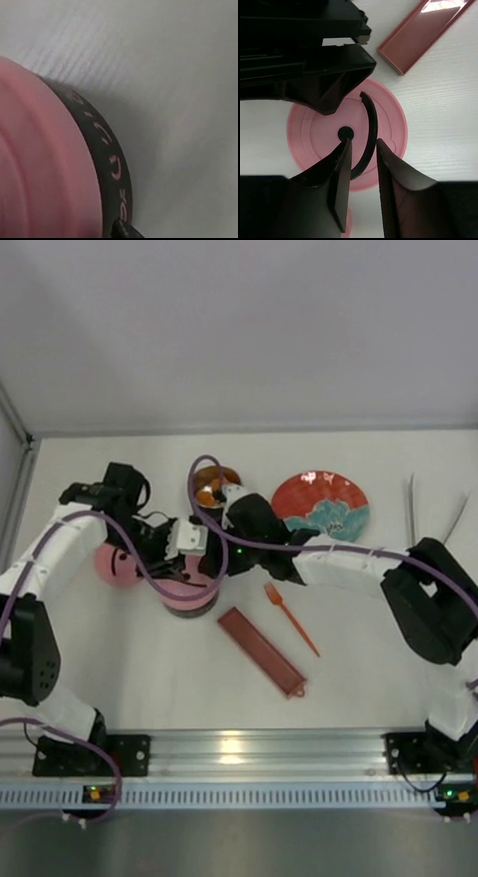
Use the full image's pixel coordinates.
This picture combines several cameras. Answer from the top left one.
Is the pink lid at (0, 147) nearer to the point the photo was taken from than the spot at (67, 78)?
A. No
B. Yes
B. Yes
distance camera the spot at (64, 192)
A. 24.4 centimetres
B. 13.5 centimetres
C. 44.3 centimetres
B. 13.5 centimetres
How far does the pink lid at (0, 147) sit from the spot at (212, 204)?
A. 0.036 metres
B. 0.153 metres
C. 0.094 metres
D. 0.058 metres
C. 0.094 metres
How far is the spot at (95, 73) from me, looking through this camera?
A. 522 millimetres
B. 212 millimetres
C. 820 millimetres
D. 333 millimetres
B. 212 millimetres
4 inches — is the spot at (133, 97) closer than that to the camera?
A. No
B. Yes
A. No
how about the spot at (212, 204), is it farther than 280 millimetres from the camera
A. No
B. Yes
A. No
